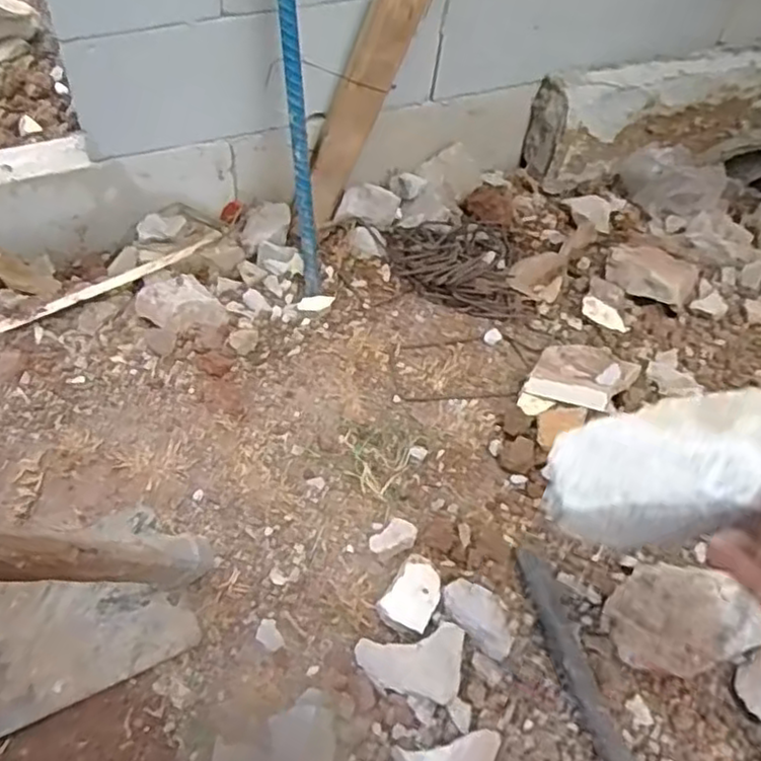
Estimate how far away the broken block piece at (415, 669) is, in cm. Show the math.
Opposite edges: (354, 659), (462, 659)
Actual size ~ 11.7 cm
Size in the image = 462 - 354 = 108 px
Focal length ~ 690 px
Depth = focal length * actual size / size in the image = 690 * 11.7 / 108 = 74.7 cm
